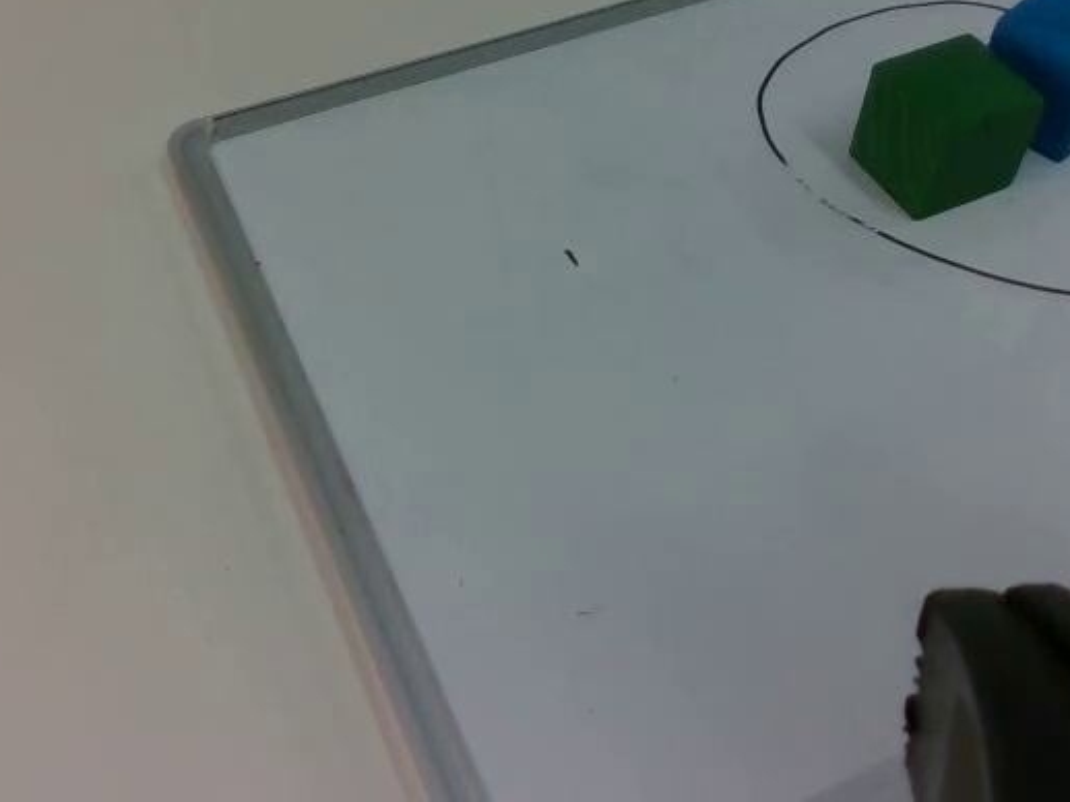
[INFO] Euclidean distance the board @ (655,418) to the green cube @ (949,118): 17 cm.
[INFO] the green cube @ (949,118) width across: 8 cm.
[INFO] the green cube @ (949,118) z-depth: 50 cm.
